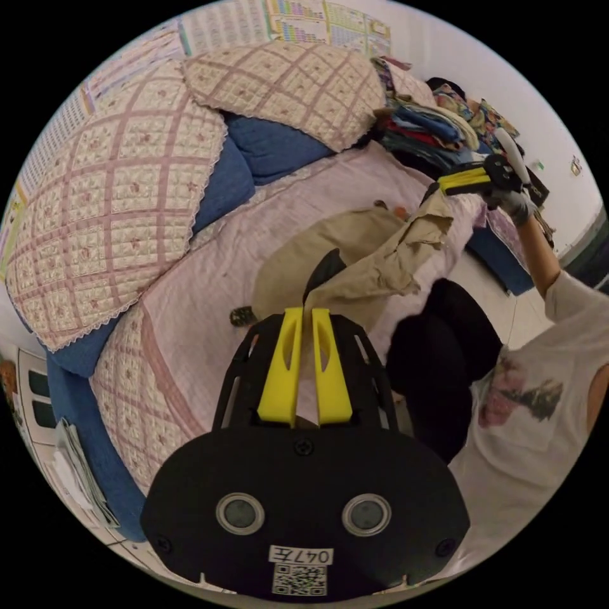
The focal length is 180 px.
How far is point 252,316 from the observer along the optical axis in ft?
1.635

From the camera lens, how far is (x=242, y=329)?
1.618 feet
